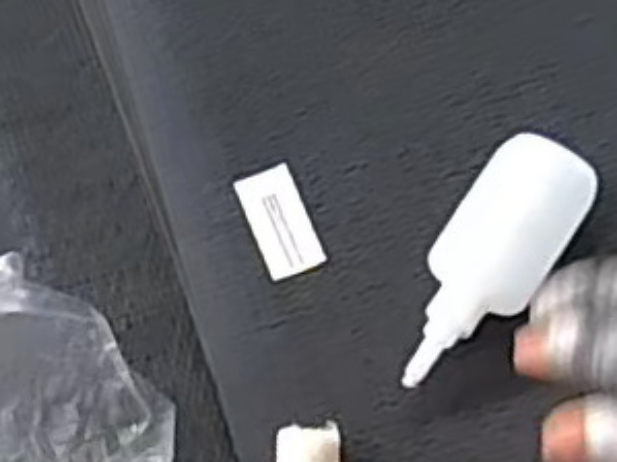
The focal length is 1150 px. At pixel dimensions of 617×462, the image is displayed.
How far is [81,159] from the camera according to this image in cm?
53.4

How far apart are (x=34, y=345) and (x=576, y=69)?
27.6cm

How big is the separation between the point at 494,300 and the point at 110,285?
17.1cm

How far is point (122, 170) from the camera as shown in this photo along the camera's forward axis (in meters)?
0.534

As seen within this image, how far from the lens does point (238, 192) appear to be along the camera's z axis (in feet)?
1.718

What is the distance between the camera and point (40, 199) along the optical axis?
528 millimetres

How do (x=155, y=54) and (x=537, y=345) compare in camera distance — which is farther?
(x=155, y=54)

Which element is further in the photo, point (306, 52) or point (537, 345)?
point (306, 52)

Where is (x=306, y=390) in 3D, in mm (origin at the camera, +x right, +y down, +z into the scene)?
(-1, 70, 497)

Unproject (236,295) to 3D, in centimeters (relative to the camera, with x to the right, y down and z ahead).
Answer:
(-3.2, 2.9, 51.1)

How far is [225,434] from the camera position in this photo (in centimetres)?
50.3

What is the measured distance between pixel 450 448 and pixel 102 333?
15.8 centimetres

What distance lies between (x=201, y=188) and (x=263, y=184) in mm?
28

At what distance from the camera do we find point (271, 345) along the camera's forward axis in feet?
1.653

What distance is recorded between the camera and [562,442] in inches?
16.46

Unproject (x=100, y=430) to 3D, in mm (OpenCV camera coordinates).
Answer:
(-92, 88, 497)

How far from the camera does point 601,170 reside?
1.735ft

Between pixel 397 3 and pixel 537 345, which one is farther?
pixel 397 3

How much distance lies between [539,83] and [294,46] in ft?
0.373

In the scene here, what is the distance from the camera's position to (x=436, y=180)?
53.2cm

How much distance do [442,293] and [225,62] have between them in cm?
14.8
